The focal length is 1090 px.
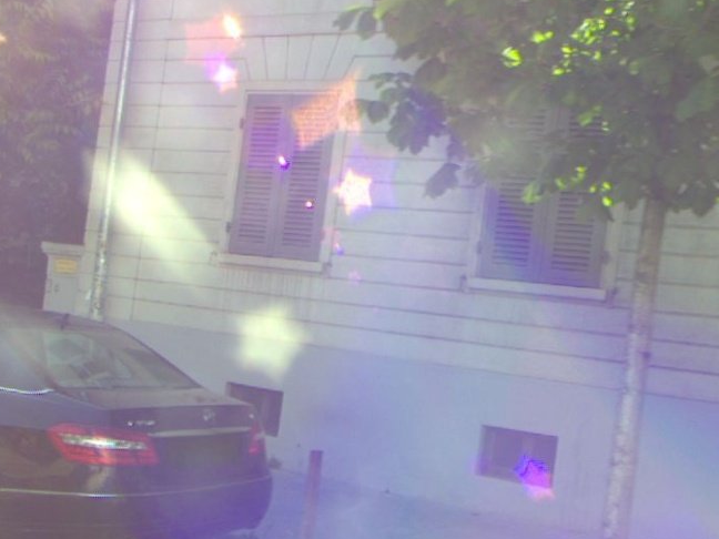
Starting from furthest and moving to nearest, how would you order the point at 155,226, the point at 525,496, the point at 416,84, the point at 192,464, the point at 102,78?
1. the point at 102,78
2. the point at 155,226
3. the point at 525,496
4. the point at 192,464
5. the point at 416,84

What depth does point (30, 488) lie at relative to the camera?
5.64m

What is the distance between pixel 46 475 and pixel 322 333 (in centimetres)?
568

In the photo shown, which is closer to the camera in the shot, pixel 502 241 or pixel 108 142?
pixel 502 241

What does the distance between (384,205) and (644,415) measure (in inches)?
233

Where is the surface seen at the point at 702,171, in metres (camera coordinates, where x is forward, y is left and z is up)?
(5.06, -1.59, 0.43)

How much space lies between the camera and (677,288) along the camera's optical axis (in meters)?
9.29

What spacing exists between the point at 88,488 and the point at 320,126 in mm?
6456

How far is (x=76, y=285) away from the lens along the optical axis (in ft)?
43.1

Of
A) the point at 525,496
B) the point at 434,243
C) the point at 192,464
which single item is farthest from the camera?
the point at 434,243

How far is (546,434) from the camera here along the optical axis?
31.9 ft

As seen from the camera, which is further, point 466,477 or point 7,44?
point 7,44

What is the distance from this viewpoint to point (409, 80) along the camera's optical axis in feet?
18.9

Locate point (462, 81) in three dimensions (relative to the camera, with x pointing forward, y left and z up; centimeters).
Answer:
(521, -49, 84)

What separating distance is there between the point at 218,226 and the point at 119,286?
5.00 feet

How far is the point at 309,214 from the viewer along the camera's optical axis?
11.4 meters

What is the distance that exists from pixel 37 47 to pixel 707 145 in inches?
364

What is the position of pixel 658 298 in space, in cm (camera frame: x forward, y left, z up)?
(534, -147, -14)

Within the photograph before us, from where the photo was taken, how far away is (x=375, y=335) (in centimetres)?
1083

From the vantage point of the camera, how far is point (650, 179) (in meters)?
4.92

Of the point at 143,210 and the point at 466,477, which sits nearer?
the point at 466,477

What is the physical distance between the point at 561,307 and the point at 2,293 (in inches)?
442

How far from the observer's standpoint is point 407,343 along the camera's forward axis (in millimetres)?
10590
